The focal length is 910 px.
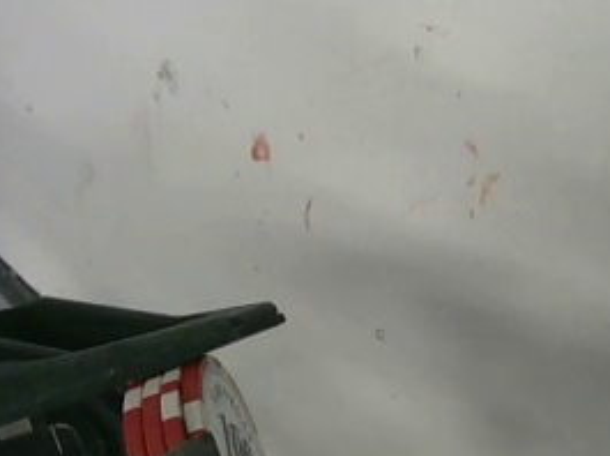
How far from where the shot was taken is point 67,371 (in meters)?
0.170

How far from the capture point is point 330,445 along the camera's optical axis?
0.330 m

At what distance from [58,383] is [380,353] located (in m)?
0.143

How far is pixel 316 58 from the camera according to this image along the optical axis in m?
0.301

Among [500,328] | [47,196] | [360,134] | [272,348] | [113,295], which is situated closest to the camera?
[500,328]

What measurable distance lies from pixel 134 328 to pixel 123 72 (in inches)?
9.56

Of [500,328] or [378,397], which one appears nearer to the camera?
[500,328]

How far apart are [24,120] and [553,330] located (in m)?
0.392

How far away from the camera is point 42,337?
8.53 inches

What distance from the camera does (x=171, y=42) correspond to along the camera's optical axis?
1.256ft

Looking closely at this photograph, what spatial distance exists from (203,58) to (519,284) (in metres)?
0.175

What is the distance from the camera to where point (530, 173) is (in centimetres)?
22.9

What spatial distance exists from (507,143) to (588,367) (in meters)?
0.062

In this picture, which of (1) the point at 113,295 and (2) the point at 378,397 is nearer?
(2) the point at 378,397

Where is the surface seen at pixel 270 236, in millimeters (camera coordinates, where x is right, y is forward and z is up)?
(-12, 341, -4)

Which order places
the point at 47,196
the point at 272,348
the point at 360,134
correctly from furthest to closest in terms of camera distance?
the point at 47,196 > the point at 272,348 > the point at 360,134

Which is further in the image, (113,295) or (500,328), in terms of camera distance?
(113,295)

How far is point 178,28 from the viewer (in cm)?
37.5

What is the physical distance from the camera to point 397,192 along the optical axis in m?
0.276

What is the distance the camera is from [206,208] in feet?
1.253

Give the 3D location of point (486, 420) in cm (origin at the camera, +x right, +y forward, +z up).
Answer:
(5.3, 25.5, -5.6)

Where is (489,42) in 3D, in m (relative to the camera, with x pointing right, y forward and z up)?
(0.048, 0.235, 0.048)

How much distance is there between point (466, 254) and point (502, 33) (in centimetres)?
6.1
